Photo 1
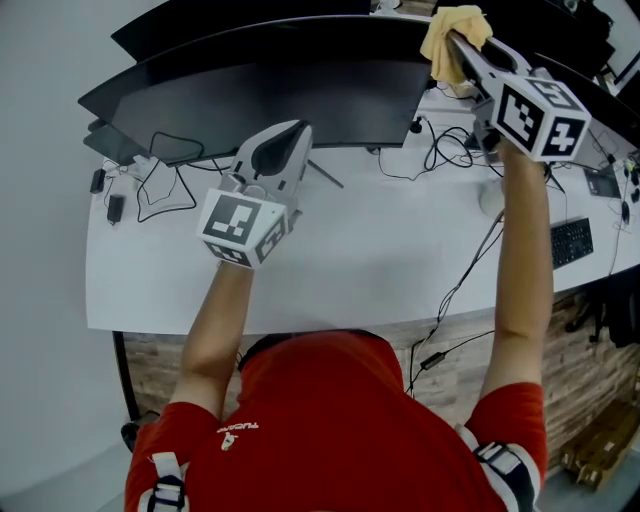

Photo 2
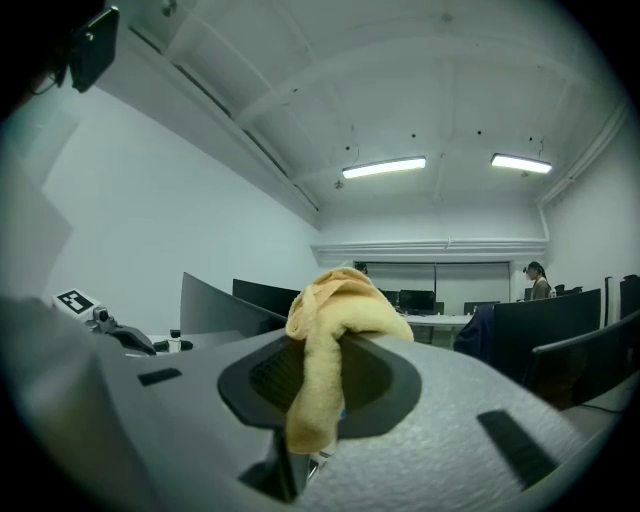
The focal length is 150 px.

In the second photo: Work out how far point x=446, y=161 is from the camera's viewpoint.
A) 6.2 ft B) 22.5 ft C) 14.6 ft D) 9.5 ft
A
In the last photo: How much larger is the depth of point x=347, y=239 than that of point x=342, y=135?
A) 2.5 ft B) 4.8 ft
B
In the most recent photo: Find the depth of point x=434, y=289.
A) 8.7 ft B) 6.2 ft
A
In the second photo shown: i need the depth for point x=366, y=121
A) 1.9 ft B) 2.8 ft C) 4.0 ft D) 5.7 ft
D
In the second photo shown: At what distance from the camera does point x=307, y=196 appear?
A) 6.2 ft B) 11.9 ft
B
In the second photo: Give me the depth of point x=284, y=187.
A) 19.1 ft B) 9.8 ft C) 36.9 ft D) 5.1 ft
B
